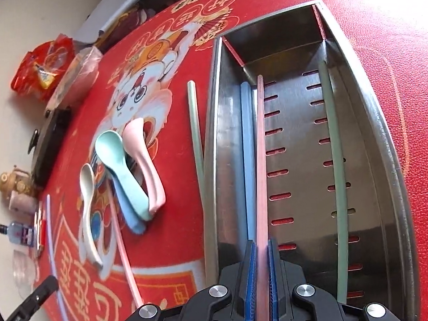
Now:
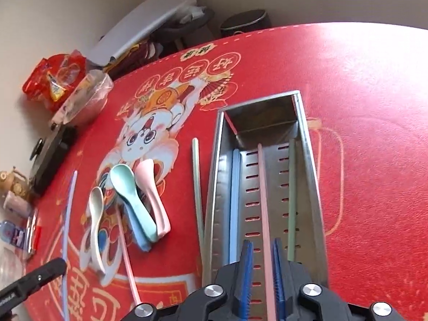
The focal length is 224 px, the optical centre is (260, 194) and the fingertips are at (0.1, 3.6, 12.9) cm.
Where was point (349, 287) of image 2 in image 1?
[427, 270]
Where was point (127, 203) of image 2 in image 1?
[114, 176]
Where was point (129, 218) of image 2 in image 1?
[117, 194]
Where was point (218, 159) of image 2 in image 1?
[218, 96]
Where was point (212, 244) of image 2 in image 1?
[218, 218]
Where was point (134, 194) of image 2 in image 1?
[122, 163]
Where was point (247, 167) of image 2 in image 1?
[265, 101]
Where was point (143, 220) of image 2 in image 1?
[131, 193]
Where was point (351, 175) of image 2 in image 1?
[411, 104]
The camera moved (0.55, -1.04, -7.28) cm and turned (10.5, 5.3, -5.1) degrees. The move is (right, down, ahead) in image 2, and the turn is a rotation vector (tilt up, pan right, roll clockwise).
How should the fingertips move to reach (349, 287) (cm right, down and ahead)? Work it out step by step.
Same point in image 1: (427, 270)
Lens distortion: too large to triangulate
Estimated depth ≈ 16.5 cm
Right of the camera ≈ 7.4 cm
Down from the camera ≈ 7.7 cm
Offset = (right, down, depth) - fingertips = (7.4, 7.7, 16.5) - (0.1, 3.6, 12.9) = (7.3, 4.1, 3.6) cm
Between the fingers? no
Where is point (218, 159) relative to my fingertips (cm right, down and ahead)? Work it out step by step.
Same point in image 1: (218, 96)
Lens distortion: too large to triangulate
Estimated depth ≈ 21.3 cm
Right of the camera = (x - centre x) × depth / focal length = (218 - 260) × 21.3 / 224 = -4.0 cm
Down from the camera = (y - centre y) × depth / focal length = (159 - 194) × 21.3 / 224 = -3.3 cm
Offset = (right, down, depth) - fingertips = (-4.0, -3.3, 21.3) - (0.1, 3.6, 12.9) = (-4.1, -6.9, 8.4) cm
Between the fingers? no
